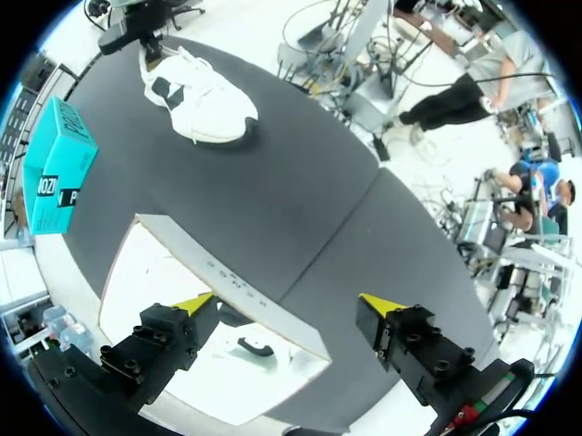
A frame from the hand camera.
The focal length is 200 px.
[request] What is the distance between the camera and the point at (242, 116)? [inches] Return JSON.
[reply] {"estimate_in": 11.6}
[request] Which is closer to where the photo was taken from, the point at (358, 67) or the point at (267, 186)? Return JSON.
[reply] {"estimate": "point at (267, 186)"}
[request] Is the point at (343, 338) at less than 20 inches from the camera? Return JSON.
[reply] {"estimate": true}
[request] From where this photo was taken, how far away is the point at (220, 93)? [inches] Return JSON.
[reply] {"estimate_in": 10.7}
